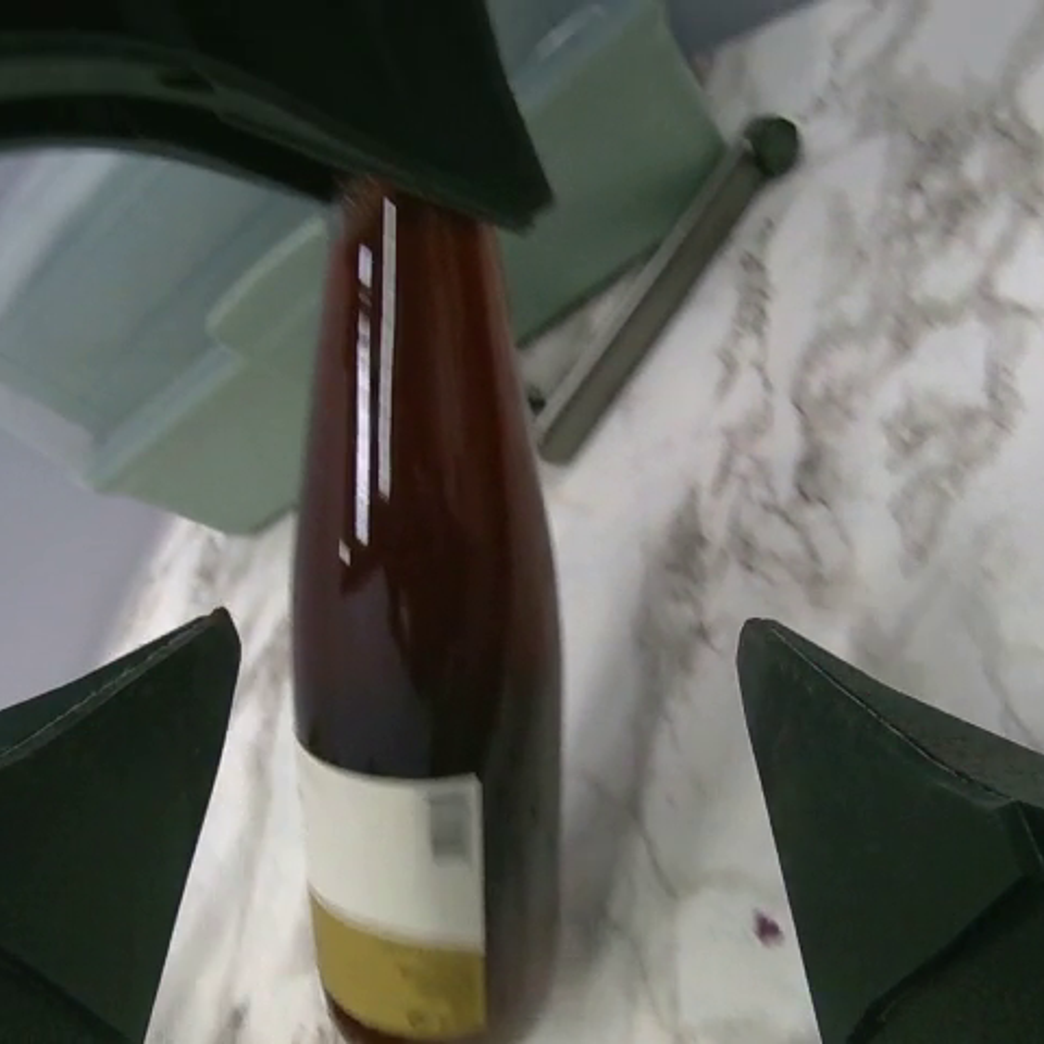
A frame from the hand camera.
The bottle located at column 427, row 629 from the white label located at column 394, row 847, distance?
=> Estimated: 5.8 centimetres.
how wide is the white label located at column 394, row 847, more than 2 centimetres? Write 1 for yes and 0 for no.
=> 1
